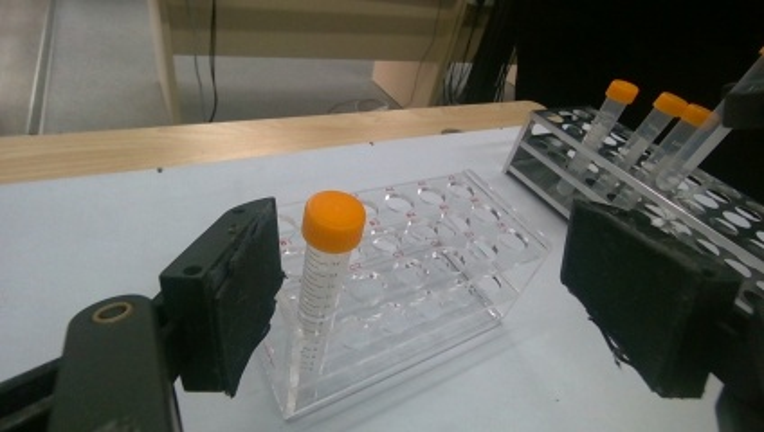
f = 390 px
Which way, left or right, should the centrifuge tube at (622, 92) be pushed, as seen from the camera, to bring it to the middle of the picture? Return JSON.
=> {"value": "left"}
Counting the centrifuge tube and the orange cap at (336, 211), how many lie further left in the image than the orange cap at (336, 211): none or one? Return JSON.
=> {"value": "none"}
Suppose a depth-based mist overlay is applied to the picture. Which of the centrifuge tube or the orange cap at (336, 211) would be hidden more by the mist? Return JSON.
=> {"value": "the centrifuge tube"}
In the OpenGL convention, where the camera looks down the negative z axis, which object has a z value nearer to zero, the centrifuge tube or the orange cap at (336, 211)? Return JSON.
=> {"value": "the orange cap"}
